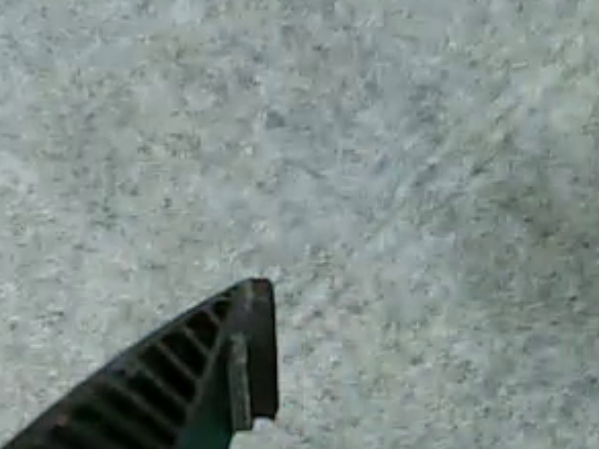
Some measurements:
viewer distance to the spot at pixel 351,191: 22 centimeters
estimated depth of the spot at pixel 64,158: 22 centimeters
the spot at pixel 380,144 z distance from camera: 22 centimeters
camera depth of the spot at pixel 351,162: 22 centimeters
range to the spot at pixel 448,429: 24 centimeters
